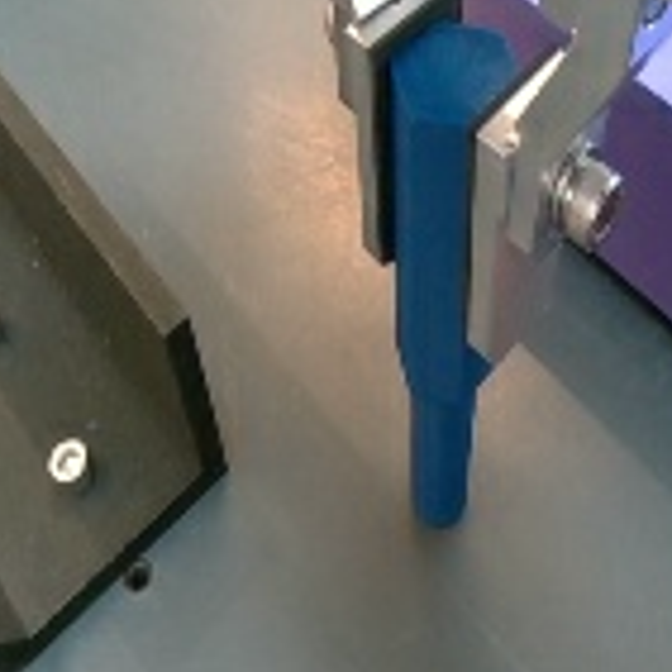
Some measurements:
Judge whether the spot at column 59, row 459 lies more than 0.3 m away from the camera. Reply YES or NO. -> NO
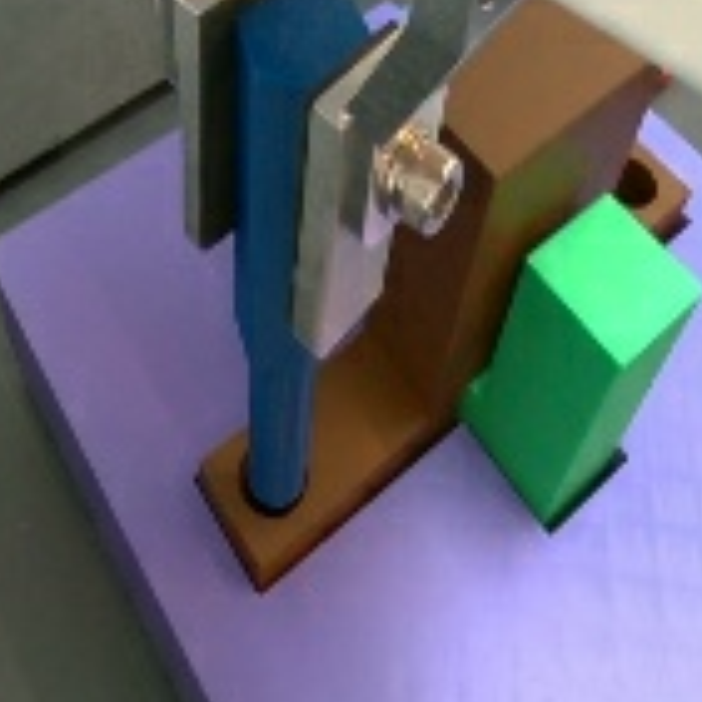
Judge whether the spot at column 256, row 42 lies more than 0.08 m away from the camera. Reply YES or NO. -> YES
